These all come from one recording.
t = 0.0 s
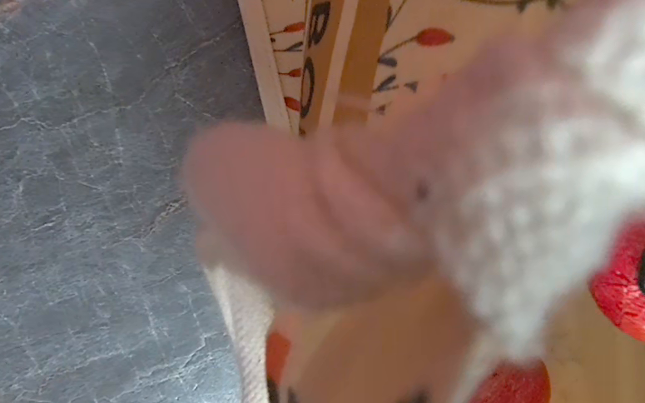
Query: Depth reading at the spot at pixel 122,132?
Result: Around 0.278 meters.
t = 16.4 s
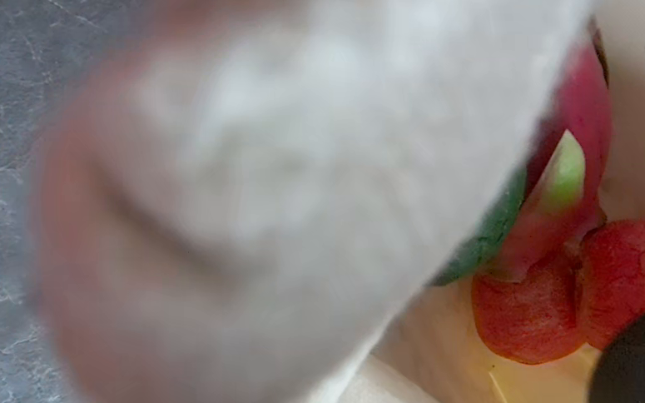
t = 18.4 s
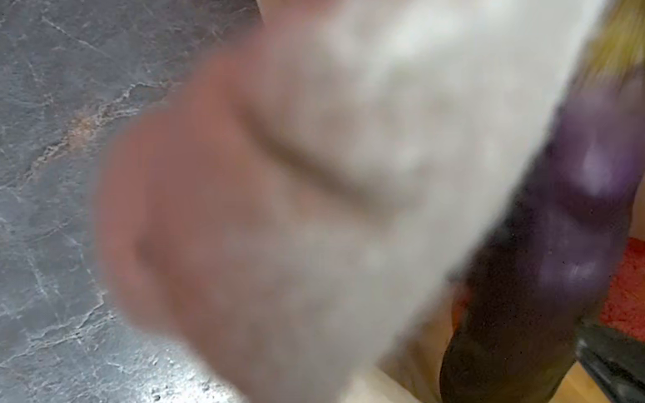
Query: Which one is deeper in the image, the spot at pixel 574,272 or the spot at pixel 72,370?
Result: That's the spot at pixel 72,370.
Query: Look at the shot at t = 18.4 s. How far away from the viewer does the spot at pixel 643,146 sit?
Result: Estimated at 0.153 meters.
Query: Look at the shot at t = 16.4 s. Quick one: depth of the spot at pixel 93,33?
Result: Roughly 0.248 meters from the viewpoint.
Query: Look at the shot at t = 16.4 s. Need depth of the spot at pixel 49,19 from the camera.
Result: Estimated at 0.243 meters.
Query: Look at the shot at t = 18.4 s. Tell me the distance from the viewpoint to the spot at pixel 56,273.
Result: The spot at pixel 56,273 sits about 0.267 meters away.
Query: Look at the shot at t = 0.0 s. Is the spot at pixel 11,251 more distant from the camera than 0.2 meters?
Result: yes
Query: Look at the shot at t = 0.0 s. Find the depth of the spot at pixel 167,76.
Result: The depth is 0.280 meters.
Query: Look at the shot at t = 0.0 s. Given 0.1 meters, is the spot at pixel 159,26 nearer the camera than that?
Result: no
